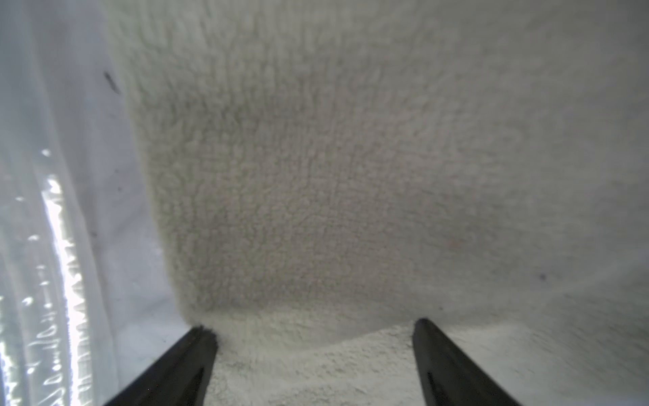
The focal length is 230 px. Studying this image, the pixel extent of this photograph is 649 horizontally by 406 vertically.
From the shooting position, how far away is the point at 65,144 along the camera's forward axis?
6.3cm

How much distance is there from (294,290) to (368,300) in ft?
0.101

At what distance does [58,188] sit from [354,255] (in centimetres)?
9.5

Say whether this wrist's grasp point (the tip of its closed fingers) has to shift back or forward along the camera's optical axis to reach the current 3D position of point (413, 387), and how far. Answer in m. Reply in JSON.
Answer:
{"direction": "forward", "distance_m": 0.023}

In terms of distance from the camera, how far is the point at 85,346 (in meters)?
0.093

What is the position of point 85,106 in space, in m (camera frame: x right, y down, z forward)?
(-0.061, -0.024, 0.060)

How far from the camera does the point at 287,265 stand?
0.084 meters

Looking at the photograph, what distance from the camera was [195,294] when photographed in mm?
86

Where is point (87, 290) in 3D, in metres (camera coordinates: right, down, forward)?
(-0.084, 0.029, 0.083)

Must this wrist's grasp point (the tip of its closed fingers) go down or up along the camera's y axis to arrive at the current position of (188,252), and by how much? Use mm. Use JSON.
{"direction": "up", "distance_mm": 35}

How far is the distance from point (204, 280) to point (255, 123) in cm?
5.7

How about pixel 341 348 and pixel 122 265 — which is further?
pixel 341 348

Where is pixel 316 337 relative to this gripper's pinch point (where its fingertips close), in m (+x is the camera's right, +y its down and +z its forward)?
(-0.001, 0.004, 0.005)

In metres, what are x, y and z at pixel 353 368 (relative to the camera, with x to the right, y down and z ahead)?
(0.018, 0.075, 0.110)

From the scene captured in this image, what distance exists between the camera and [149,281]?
0.277 ft

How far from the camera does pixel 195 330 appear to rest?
85mm

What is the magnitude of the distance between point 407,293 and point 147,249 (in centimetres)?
9.9

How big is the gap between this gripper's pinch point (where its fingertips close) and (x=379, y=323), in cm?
2.7

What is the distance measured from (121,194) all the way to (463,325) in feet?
0.467

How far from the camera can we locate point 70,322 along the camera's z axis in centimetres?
8.8

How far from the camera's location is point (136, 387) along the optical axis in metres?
0.061

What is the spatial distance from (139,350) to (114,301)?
27 millimetres

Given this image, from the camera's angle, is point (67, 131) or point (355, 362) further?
point (355, 362)

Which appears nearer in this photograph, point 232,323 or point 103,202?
point 103,202

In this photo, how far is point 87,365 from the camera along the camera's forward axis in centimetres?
9.7

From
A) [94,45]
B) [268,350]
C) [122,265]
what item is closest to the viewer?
[94,45]

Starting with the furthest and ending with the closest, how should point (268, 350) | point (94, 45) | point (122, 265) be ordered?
point (268, 350) → point (122, 265) → point (94, 45)
